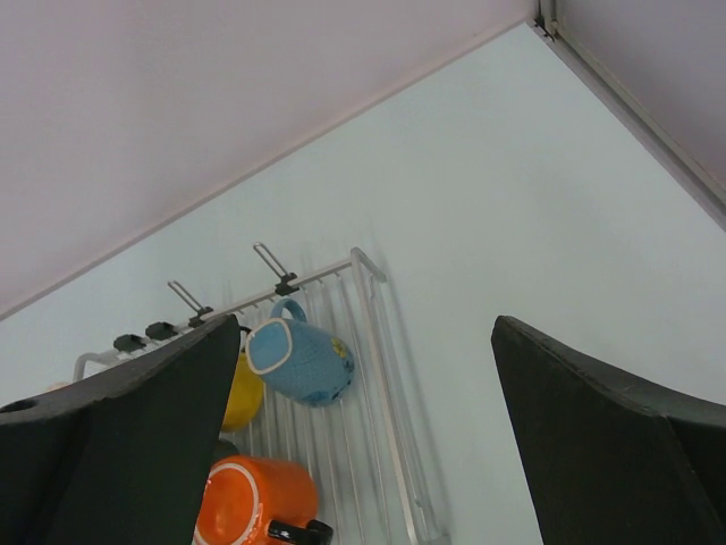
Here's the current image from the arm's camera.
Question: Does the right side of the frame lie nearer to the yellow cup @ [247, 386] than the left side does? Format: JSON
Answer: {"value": "no"}

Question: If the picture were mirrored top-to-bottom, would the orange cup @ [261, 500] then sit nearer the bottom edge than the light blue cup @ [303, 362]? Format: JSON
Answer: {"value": "no"}

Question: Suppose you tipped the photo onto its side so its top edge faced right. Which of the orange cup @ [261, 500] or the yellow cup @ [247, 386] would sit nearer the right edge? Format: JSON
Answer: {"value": "the yellow cup"}

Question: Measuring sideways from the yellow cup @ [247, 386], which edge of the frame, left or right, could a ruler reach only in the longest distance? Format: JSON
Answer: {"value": "right"}

